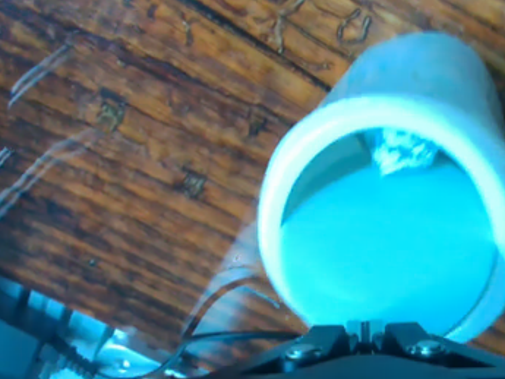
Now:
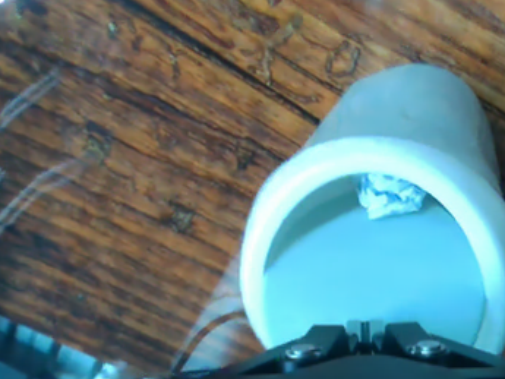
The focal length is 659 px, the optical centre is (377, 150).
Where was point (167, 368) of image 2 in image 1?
[178, 332]
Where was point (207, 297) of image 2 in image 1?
[218, 262]
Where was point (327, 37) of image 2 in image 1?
[338, 5]
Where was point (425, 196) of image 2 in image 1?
[437, 153]
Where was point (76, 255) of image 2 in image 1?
[89, 220]
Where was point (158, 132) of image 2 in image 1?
[171, 99]
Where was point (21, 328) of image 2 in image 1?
[33, 293]
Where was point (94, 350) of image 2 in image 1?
[105, 316]
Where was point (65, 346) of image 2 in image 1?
[76, 311]
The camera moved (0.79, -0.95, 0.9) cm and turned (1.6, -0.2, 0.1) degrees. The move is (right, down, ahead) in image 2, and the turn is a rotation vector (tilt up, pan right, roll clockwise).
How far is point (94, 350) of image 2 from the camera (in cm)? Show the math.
Same point in image 1: (105, 316)
Lens distortion: small
With the camera's turn undone = (105, 316) rotated by (-1.6, 0.2, -0.1) degrees = (106, 336)
Disparity in y = 336 - 350 = -14 px
Pixels from centre = 336 - 150 = 186 px
Depth = (focal length * move down - pixels from centre * move ahead) / disparity = (659 * (-0.95) - 186 * 0.9) / (-14) = (-626.05 - 167.4) / (-14) = -793.45 / (-14) = 56.7 cm
